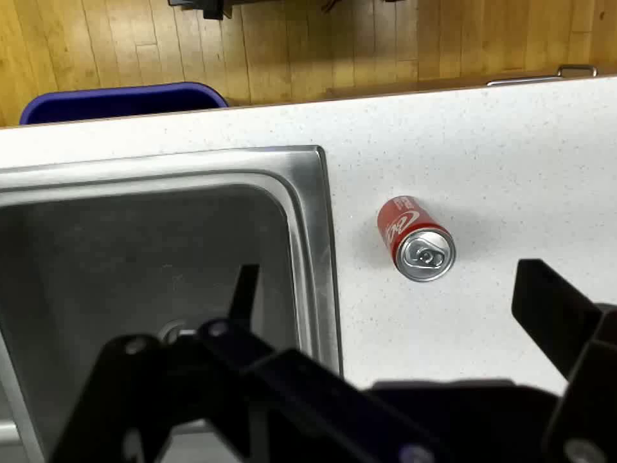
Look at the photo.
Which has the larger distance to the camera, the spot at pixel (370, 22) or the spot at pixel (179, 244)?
The spot at pixel (370, 22), by depth.

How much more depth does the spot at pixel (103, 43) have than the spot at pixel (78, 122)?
Close to 77.9 cm.

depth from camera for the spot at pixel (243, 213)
64.2 cm.

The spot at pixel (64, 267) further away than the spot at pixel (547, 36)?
no

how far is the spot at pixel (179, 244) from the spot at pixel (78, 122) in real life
The distance is about 22.6 cm.

